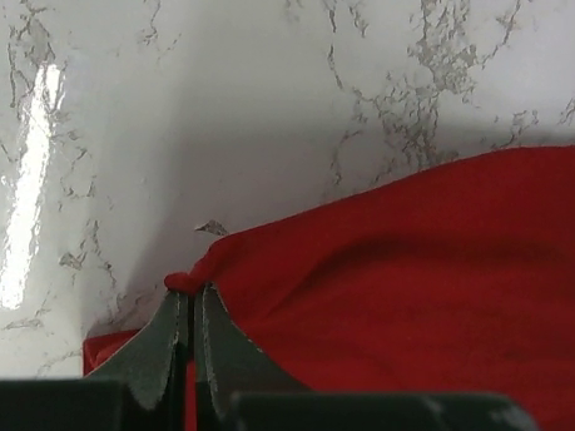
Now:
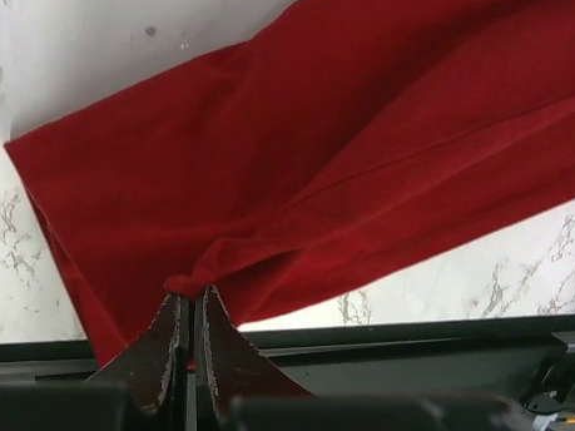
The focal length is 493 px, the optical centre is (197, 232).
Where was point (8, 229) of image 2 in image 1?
out of view
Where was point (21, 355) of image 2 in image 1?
out of view
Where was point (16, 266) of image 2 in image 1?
out of view
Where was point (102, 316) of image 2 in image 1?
out of view
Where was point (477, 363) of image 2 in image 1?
out of view
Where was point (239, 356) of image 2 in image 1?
on the gripper
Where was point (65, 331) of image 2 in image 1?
out of view
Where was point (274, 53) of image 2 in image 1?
out of view
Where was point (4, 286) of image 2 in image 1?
out of view
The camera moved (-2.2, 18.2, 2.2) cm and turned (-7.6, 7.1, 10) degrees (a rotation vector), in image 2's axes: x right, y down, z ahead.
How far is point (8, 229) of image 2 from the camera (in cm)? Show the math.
Same point in image 1: out of view, so can't triangulate
Depth ~ 26.0 cm
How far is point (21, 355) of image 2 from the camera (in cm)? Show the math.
Same point in image 1: out of view, so can't triangulate
Depth ~ 29.9 cm
